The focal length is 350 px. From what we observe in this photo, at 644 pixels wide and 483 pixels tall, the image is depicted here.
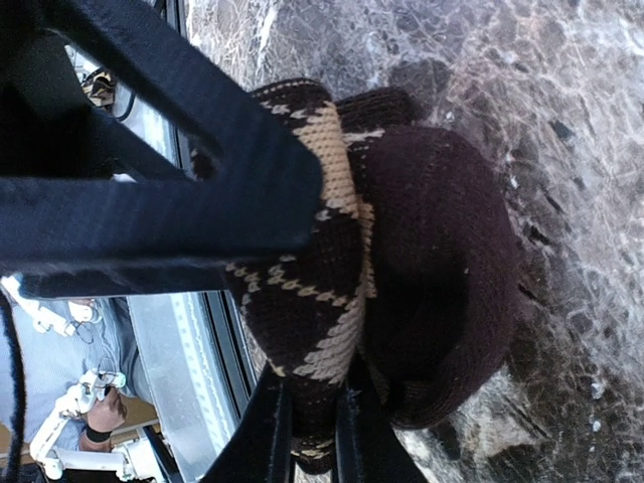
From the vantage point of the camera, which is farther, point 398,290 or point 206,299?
point 206,299

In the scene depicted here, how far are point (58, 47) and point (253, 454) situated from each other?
105mm

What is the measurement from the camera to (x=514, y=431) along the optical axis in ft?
0.201

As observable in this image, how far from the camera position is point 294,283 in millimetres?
64

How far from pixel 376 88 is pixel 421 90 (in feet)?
0.047

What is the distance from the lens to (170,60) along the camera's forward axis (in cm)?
4.2

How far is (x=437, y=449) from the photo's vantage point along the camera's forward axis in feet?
0.261

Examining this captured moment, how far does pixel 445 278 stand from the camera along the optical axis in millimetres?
65

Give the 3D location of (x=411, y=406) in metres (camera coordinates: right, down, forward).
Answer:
(0.023, 0.038, 0.072)

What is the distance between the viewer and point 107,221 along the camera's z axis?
37mm

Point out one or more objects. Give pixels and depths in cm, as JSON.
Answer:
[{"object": "socks", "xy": [423, 262], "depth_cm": 6.6}]

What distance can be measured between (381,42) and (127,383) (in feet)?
3.352

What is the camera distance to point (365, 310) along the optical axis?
7.6cm

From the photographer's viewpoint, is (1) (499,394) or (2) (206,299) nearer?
(1) (499,394)

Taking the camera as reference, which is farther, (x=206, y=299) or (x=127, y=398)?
(x=127, y=398)

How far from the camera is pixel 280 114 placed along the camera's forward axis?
0.210 feet

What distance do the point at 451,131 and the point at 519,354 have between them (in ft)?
0.162

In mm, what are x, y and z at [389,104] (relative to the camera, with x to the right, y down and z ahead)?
(19, -33, 77)
